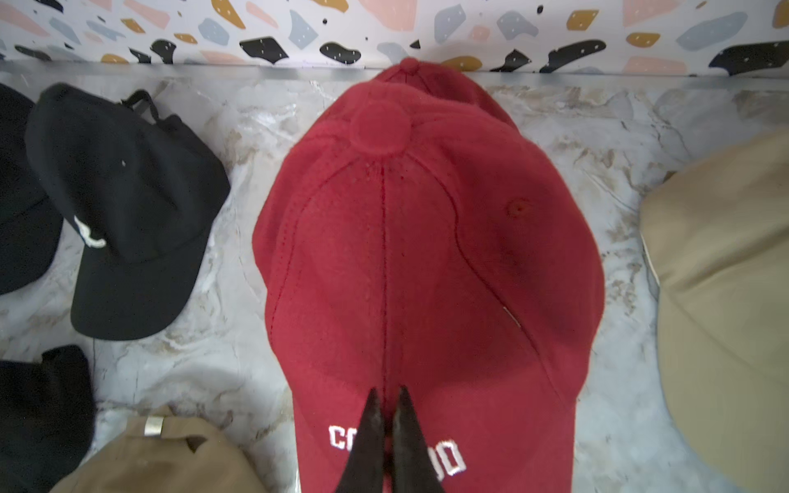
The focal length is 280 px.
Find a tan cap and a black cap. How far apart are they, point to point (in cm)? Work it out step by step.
Tan cap: pixel (705, 367), depth ~ 21.3 cm
Black cap: pixel (132, 178), depth ~ 25.8 cm
Offset across the image ~ 50.8 cm
Depth offset = 25.8 - 21.3 = 4.5 cm
Straight-line distance = sqrt(offset across the image**2 + depth offset**2) = sqrt(50.8**2 + 4.5**2) = 51.0 cm
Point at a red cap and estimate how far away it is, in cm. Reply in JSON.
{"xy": [431, 171], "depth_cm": 9.5}
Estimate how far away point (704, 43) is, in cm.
24.4
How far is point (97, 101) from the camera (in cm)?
24.1
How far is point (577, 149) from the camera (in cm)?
26.5
